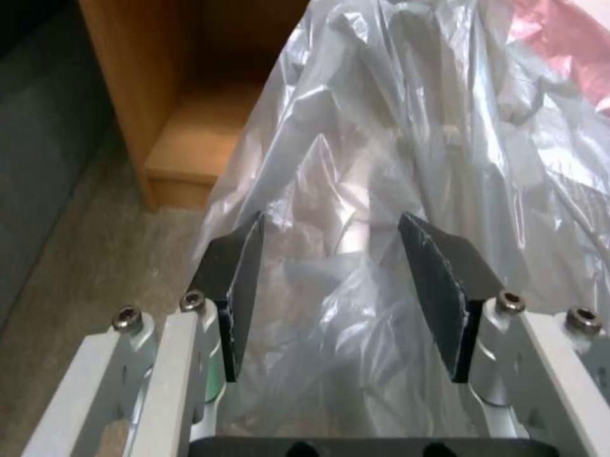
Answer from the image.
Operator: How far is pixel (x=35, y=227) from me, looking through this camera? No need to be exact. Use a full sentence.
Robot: The z-distance from the camera to pixel (x=35, y=227) is 40 centimetres.
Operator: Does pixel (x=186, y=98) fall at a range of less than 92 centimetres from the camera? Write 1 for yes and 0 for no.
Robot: 1
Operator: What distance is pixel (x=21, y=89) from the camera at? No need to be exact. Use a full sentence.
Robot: Relative to the camera, pixel (x=21, y=89) sits at a depth of 37 centimetres.
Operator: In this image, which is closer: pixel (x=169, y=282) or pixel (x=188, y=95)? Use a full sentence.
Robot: Between pixel (x=188, y=95) and pixel (x=169, y=282), the nearer to the camera turns out to be pixel (x=169, y=282).
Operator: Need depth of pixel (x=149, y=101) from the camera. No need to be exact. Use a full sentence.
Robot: The distance between the camera and pixel (x=149, y=101) comes out to 43 centimetres.
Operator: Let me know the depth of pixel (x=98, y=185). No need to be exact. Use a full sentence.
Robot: The estimated depth of pixel (x=98, y=185) from the camera is 48 centimetres.
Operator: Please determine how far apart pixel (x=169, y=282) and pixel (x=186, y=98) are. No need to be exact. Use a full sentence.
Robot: Measured in 3D, the distance from pixel (x=169, y=282) to pixel (x=186, y=98) is 24 centimetres.
